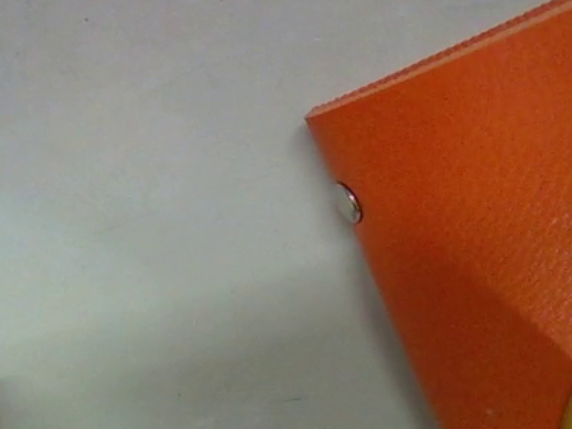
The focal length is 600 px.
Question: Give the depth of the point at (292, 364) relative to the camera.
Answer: Approximately 0.102 m.

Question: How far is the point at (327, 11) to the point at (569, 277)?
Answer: Approximately 0.052 m.

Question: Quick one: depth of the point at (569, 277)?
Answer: Approximately 0.086 m.

